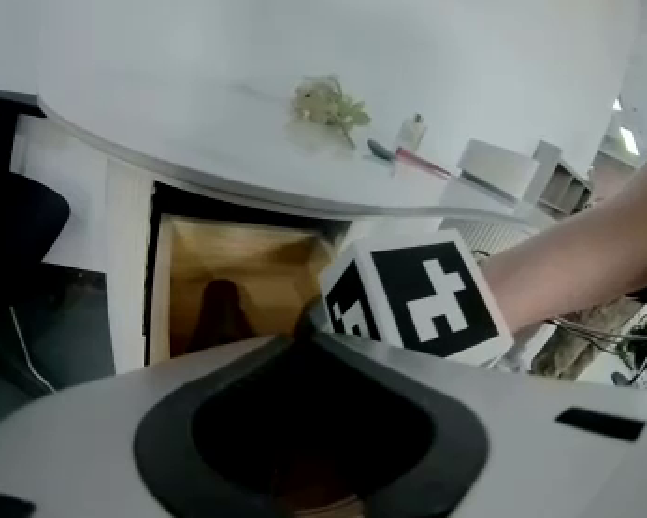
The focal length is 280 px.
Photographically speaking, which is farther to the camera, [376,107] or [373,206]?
[376,107]

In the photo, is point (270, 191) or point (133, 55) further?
point (133, 55)

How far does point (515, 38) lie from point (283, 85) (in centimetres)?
89.6

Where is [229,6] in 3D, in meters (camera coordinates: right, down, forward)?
(-0.206, -0.550, 0.447)

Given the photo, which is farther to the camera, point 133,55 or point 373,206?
point 133,55

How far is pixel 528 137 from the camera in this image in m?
0.99

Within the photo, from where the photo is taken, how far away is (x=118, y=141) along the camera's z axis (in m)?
0.13

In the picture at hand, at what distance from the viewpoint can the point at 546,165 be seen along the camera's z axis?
104.6cm

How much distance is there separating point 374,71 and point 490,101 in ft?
1.65

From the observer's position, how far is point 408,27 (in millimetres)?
602

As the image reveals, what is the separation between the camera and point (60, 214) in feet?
2.07

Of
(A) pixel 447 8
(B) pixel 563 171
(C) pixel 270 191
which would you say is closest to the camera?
(C) pixel 270 191

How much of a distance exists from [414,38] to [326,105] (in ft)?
1.40

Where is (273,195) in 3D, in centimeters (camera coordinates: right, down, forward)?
(-3.0, -3.8, 16.3)

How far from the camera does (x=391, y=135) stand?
0.76 metres

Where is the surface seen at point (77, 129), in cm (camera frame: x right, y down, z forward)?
(-15.5, -7.5, 12.7)

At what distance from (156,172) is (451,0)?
968 mm

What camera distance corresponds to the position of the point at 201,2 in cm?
42.0

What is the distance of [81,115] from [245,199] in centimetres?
14.1

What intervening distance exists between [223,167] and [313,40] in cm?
61.4

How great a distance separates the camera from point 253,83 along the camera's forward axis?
1.869 feet

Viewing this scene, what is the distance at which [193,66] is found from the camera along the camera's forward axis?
1.641 ft

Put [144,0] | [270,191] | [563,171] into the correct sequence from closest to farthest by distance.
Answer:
[270,191]
[144,0]
[563,171]
